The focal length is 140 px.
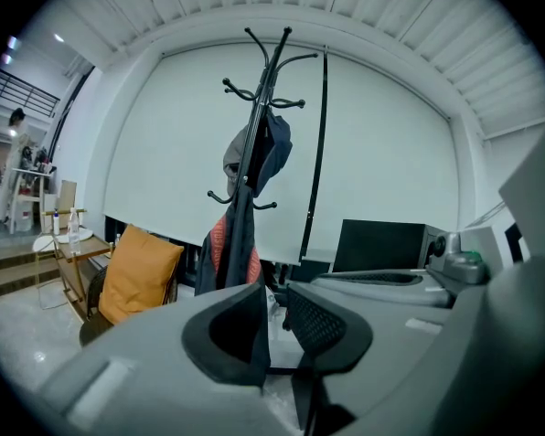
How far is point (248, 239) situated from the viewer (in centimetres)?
25.0

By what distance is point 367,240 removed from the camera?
0.39 m

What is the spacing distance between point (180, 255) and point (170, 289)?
6.50 inches

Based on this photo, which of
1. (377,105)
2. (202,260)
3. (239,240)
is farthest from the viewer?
(377,105)

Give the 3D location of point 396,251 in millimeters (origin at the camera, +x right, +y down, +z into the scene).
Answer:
(311, 86, 272)

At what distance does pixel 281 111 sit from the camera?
0.74 m

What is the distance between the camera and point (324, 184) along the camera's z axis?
754 mm

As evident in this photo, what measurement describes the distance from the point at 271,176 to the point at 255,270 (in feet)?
0.82

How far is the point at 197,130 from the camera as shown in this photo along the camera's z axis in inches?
29.91

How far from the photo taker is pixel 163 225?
30.30 inches

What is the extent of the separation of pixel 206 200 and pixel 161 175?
0.40 metres

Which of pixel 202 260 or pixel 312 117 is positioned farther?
pixel 312 117

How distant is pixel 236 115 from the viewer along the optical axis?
0.75 m

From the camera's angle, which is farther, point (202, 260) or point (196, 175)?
point (196, 175)

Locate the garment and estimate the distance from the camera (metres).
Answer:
(231,250), 0.235 metres

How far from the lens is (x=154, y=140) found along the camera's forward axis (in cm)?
76.3

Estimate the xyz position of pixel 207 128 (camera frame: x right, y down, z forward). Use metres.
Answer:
(-0.427, -0.585, 0.759)

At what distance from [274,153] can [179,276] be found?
1.08m
